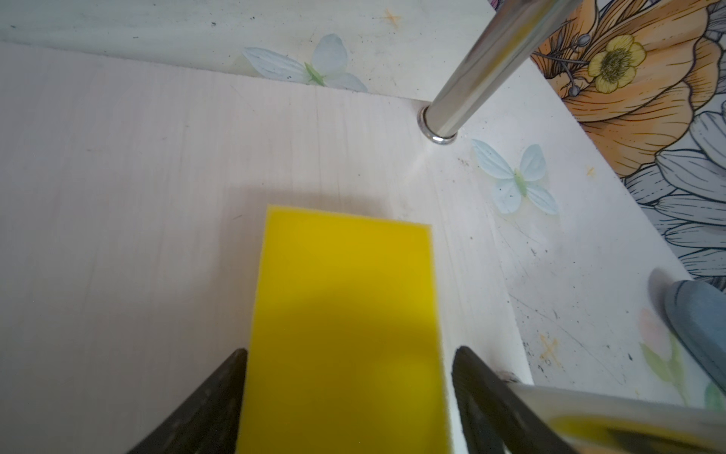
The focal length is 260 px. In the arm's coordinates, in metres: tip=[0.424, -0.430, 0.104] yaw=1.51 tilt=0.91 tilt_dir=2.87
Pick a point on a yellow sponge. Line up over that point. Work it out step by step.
Yellow sponge: pixel (345, 314)
Where the gripper would land: (352, 366)
Offset right in the picture ~ -0.006 m
Offset up in the picture ~ 0.016 m
Picture right, in the arm's axes = (cos(yaw), sin(yaw)) = (cos(1.51), sin(1.51)) = (0.061, 0.998)
Picture up, in the arm's axes = (-sin(yaw), cos(yaw)) = (-0.998, 0.061)
Move = offset right * picture right + offset up * picture up = -0.006 * (0.061, 0.998) + 0.016 * (-0.998, 0.061) = (-0.016, -0.005) m
Goal = tip + move = (0.424, -0.430) + (-0.016, -0.005) = (0.408, -0.435) m
Distance to move = sqrt((-0.016)**2 + (-0.005)**2) = 0.017 m
Already lined up (within 0.02 m)? 0.017 < 0.02, so yes
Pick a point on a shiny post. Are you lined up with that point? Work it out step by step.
Shiny post: pixel (483, 67)
Where the gripper would land: (352, 366)
Offset right in the picture ~ 0.060 m
Offset up in the picture ~ 0.127 m
Picture right, in the arm's axes = (cos(yaw), sin(yaw)) = (cos(1.51), sin(1.51)) = (0.061, 0.998)
Picture up, in the arm's axes = (-sin(yaw), cos(yaw)) = (-0.998, 0.061)
Move = offset right * picture right + offset up * picture up = 0.060 * (0.061, 0.998) + 0.127 * (-0.998, 0.061) = (-0.123, 0.068) m
Goal = tip + move = (0.424, -0.430) + (-0.123, 0.068) = (0.301, -0.362) m
Distance to move = sqrt((-0.123)**2 + 0.068**2) = 0.141 m
Lined up (within 0.02 m)? 0.141 >= 0.02, so no
